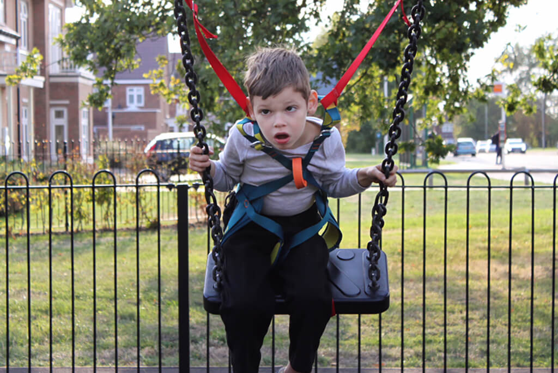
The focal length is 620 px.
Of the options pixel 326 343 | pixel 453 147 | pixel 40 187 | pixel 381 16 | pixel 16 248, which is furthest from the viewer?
pixel 16 248

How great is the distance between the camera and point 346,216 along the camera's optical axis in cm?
1244

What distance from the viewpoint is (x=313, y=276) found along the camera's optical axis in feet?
7.97

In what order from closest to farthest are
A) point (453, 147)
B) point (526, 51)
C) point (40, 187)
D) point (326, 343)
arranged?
point (40, 187)
point (326, 343)
point (453, 147)
point (526, 51)

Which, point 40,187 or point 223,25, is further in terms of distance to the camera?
point 223,25

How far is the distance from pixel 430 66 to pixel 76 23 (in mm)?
4538

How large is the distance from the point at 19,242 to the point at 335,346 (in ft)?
21.0

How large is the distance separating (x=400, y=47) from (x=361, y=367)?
3.63 m

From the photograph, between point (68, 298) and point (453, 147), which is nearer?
point (68, 298)

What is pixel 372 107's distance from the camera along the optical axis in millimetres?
8516

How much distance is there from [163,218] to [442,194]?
9241 mm

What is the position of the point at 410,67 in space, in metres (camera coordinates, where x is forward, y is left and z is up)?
(2.46, -0.52, 0.47)

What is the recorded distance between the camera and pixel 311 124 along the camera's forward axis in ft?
8.49

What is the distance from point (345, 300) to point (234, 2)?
5.00m

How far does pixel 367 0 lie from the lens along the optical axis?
730cm

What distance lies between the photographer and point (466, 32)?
6.72 m

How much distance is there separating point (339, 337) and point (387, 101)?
4131 mm

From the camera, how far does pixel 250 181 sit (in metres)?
2.63

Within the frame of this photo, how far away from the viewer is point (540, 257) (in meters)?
8.72

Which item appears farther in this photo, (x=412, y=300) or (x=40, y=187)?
(x=412, y=300)

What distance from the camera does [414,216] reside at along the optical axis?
491 inches

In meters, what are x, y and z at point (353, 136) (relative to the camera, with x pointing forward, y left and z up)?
(59.31, -7.10, 4.81)

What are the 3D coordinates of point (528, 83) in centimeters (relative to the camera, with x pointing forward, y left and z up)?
(6850, -2746, 1132)
